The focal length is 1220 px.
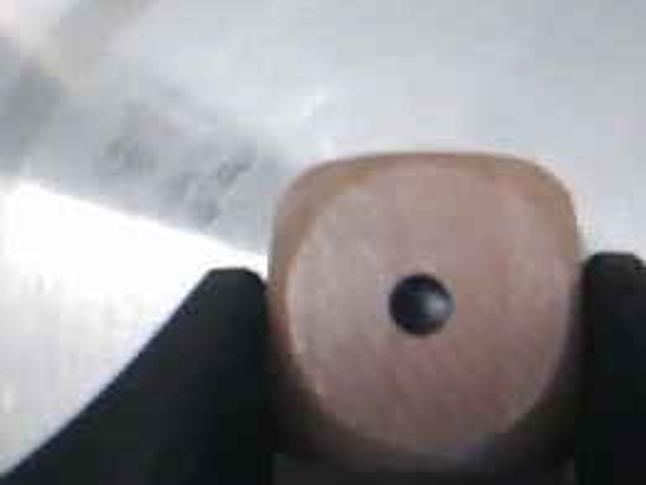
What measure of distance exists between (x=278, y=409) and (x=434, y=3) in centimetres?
7.4

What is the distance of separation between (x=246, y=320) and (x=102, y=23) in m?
0.056

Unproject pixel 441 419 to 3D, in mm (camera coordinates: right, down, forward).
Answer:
(10, 15, 106)

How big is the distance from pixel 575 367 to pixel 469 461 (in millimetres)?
17

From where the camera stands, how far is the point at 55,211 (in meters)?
0.148

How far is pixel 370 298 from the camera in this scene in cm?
10.9

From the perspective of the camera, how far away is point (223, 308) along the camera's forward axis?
0.360 ft

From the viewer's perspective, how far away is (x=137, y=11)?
150 mm

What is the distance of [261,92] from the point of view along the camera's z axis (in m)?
0.149

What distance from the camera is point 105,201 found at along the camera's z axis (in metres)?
0.148

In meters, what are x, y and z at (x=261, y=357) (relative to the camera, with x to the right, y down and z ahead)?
(-0.005, 0.010, 0.112)

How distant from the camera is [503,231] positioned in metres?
0.110

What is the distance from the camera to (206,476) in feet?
0.265

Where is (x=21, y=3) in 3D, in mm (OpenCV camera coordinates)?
(-37, -29, 150)

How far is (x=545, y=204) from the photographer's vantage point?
0.111 metres

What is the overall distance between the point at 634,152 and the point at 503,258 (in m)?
0.040
